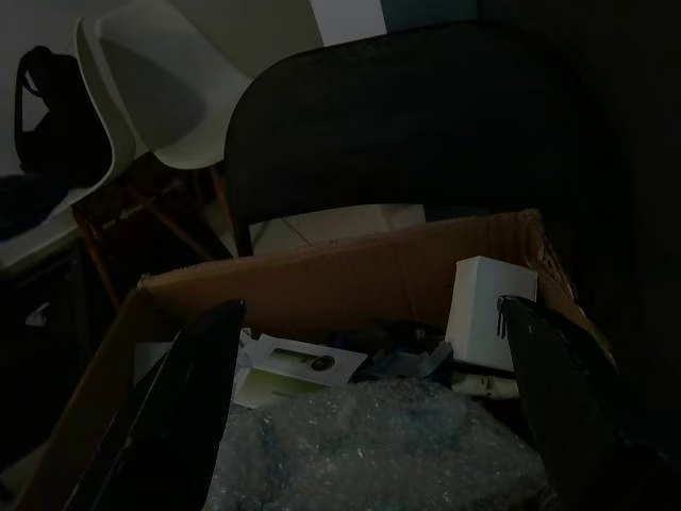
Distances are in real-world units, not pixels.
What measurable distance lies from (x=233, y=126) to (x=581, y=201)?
0.392 meters

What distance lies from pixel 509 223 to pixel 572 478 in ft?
1.183

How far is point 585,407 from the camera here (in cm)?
7.2

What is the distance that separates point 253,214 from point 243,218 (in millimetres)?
16

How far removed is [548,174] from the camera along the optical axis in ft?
1.374

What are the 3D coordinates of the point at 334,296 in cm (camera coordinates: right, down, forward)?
(-0.7, 5.2, 47.0)

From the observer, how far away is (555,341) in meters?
0.085

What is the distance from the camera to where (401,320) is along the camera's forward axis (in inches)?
18.57

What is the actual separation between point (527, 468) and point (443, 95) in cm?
33.4

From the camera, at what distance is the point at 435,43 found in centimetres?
41.7

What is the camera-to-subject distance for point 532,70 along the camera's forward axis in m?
0.398

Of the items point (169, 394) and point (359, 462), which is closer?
point (169, 394)

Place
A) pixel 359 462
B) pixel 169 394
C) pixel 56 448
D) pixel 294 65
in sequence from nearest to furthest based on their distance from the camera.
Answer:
1. pixel 169 394
2. pixel 359 462
3. pixel 56 448
4. pixel 294 65

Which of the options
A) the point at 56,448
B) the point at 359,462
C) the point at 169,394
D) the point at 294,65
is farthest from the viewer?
the point at 294,65

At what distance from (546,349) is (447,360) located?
296 mm

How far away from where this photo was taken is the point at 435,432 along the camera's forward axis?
245 mm

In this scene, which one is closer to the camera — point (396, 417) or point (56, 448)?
point (396, 417)

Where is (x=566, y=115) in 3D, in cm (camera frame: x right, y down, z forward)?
(20.8, -12.2, 40.1)

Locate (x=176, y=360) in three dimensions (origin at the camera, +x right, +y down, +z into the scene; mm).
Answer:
(-31, 21, 81)

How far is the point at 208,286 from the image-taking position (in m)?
0.479

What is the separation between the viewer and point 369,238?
438mm

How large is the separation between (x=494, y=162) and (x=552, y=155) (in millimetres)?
53
